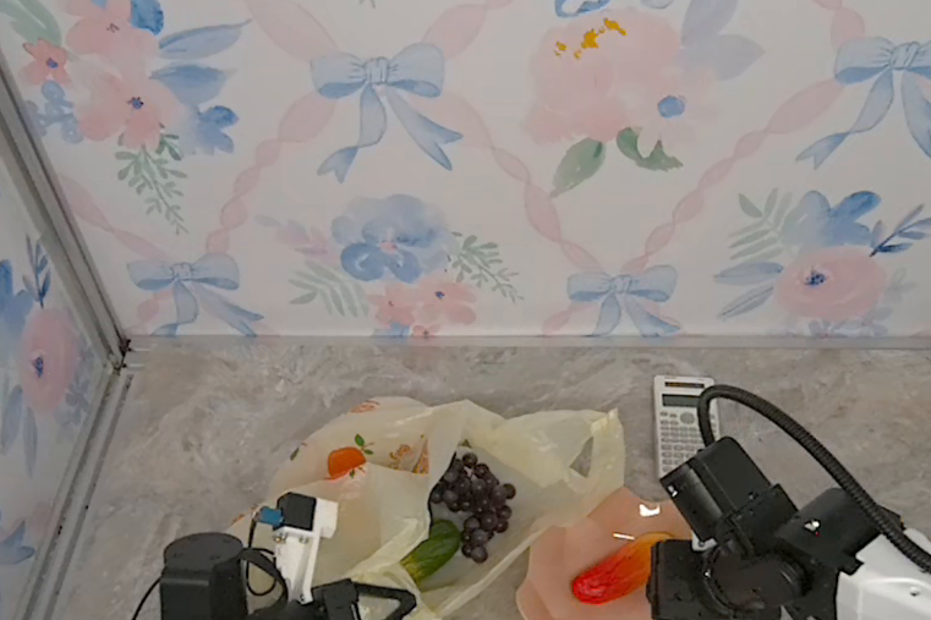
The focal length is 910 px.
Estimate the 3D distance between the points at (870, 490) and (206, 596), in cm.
79.8
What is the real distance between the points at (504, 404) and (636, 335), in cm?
23.8
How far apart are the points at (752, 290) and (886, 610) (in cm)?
74.9
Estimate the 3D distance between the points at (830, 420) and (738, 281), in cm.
22.0
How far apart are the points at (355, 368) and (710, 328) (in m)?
0.496
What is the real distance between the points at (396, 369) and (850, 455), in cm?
59.1
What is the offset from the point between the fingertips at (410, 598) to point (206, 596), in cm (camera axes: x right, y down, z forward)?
-12.7, -3.2, -17.2
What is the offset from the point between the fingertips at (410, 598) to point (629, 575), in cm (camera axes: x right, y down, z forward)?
21.7, 0.2, 15.1
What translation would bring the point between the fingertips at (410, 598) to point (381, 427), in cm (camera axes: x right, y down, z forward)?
-5.4, -15.5, 21.7
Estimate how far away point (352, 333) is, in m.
1.272
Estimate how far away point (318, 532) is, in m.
0.766
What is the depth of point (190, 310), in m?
1.248
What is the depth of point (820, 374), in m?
1.218
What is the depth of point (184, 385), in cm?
120.9
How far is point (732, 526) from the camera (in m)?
0.648
